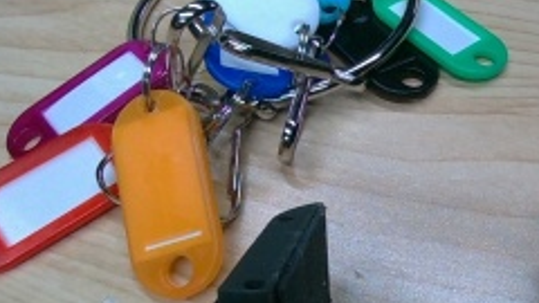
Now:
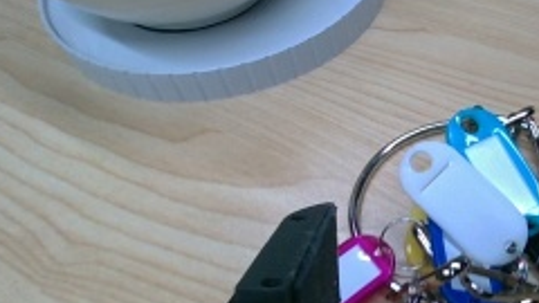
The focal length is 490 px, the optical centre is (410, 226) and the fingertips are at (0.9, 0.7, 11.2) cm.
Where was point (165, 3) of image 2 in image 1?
out of view
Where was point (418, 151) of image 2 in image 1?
out of view
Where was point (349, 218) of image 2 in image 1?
[127, 32]
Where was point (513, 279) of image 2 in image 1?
[300, 60]
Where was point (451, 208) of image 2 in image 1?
out of view
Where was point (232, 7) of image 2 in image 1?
out of view
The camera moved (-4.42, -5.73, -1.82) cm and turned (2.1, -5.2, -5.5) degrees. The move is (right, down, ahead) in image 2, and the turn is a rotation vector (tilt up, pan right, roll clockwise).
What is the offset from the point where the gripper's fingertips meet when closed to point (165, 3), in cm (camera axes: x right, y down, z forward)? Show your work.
Same point in image 1: out of view, so can't triangulate
Estimated depth ≈ 18.1 cm
Right of the camera = (x - centre x) × depth / focal length = (165 - 410) × 18.1 / 490 = -9.1 cm
Down from the camera = (y - centre y) × depth / focal length = (3 - 226) × 18.1 / 490 = -8.2 cm
Offset = (right, down, depth) - fingertips = (-9.1, -8.2, 18.1) - (0.9, 0.7, 11.2) = (-10.0, -8.9, 6.9) cm
Between the fingers? no
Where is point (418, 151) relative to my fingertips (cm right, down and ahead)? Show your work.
Same point in image 1: out of view, so can't triangulate
Estimated depth ≈ 15.8 cm
Right of the camera = (x - centre x) × depth / focal length = (418 - 410) × 15.8 / 490 = 0.3 cm
Down from the camera = (y - centre y) × depth / focal length = (151 - 226) × 15.8 / 490 = -2.4 cm
Offset = (right, down, depth) - fingertips = (0.3, -2.4, 15.8) - (0.9, 0.7, 11.2) = (-0.6, -3.1, 4.6) cm
Between the fingers? no
